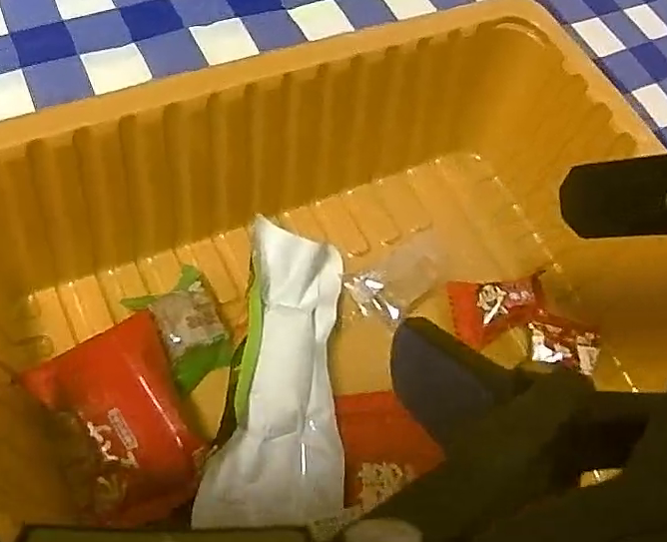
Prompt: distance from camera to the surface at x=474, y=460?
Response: 8cm

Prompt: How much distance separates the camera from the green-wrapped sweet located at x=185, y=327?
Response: 25cm

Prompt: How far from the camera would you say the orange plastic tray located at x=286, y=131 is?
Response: 27cm

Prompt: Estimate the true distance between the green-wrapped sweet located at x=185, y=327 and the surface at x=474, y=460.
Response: 18cm

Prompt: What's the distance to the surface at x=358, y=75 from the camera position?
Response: 27cm

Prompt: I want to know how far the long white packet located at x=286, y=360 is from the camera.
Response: 24cm

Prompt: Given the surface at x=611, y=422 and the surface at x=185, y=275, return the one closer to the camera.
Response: the surface at x=611, y=422

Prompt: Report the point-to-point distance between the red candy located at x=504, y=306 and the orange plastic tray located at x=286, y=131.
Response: 11cm

